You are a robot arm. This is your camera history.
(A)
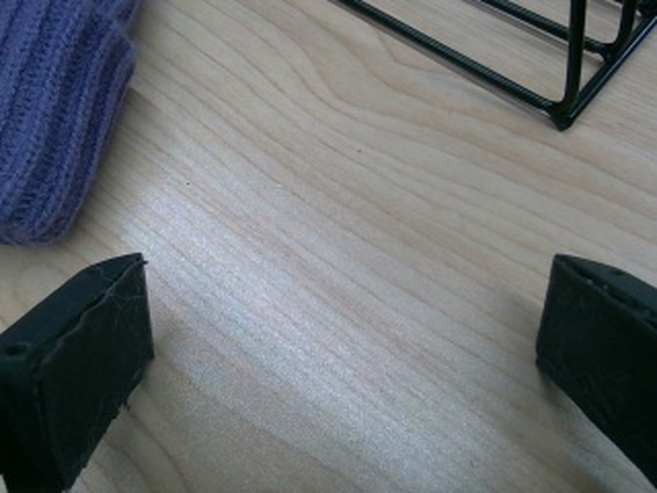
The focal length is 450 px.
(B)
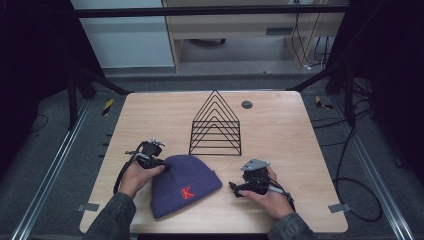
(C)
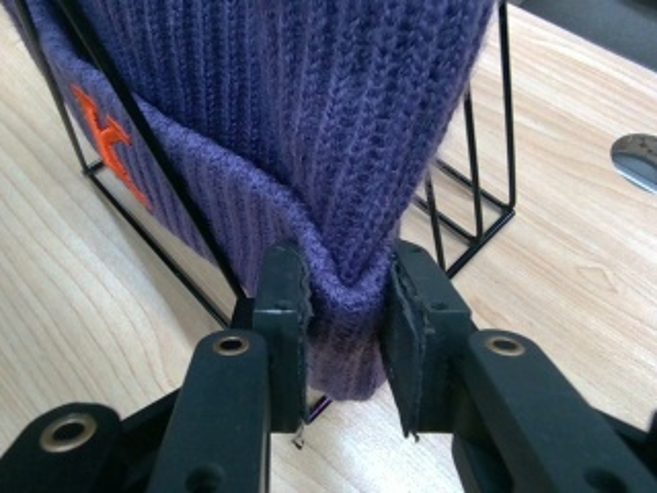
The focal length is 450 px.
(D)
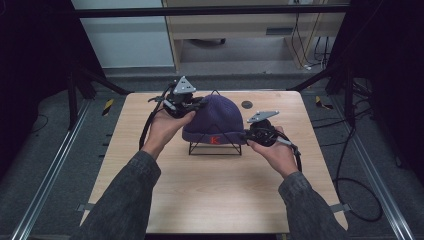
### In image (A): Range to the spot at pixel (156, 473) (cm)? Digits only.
8.6

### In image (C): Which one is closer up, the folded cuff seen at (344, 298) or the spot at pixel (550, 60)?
folded cuff seen at (344, 298)

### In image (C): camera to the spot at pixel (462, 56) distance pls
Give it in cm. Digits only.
6.2

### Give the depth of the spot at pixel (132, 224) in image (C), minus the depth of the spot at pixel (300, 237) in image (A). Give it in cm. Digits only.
12.5

